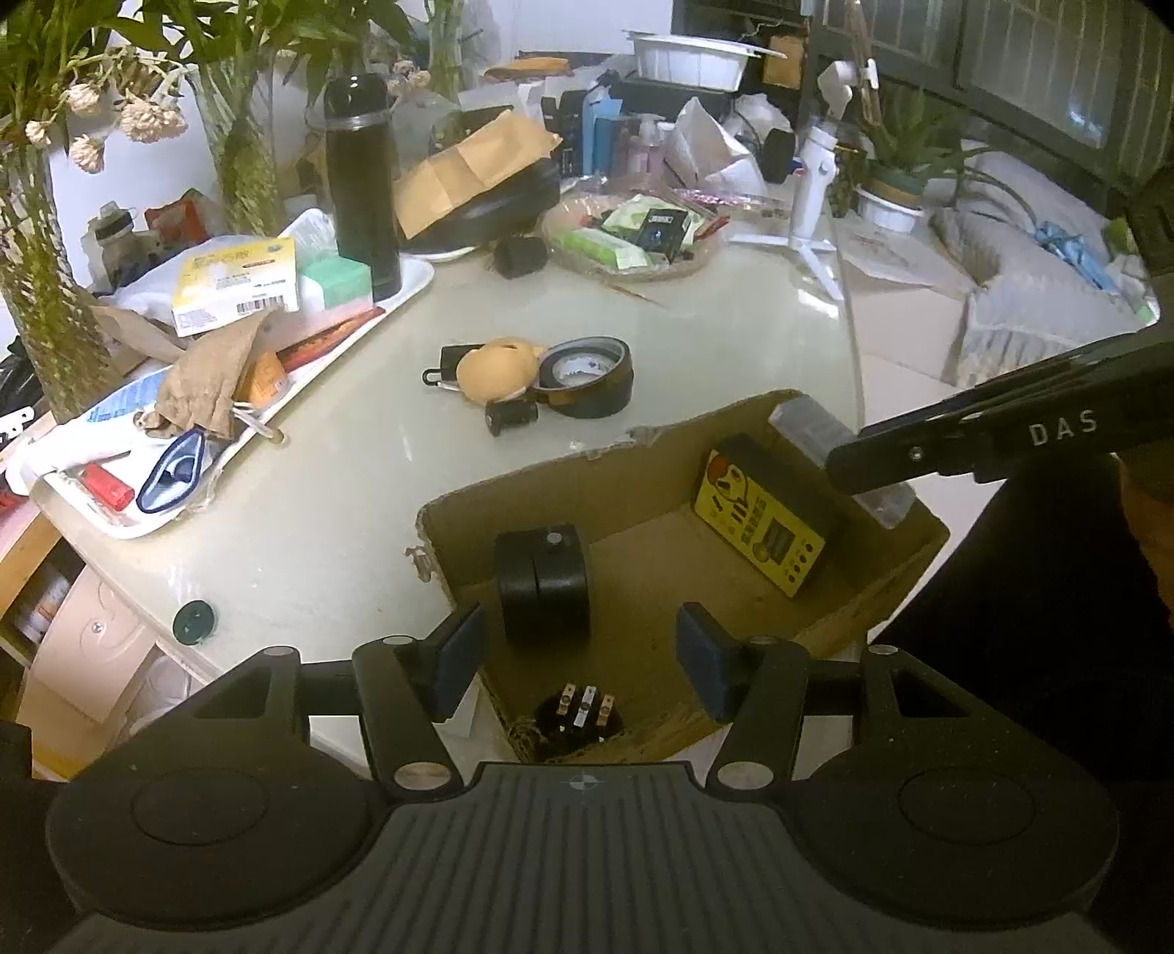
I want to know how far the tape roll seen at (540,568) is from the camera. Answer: 23.4 centimetres
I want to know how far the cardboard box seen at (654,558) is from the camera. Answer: 30.9 centimetres
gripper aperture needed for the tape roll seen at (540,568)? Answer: 3.9 centimetres
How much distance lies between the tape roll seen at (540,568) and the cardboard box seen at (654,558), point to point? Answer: 9.5 centimetres
